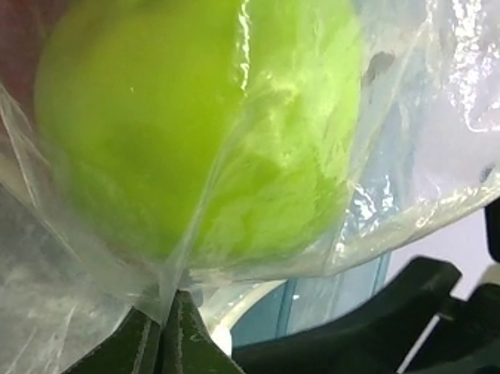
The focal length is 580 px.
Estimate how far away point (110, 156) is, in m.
0.116
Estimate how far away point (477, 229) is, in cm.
73.3
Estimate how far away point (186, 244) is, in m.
0.123
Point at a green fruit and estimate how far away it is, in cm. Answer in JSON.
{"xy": [198, 88], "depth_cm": 10.9}
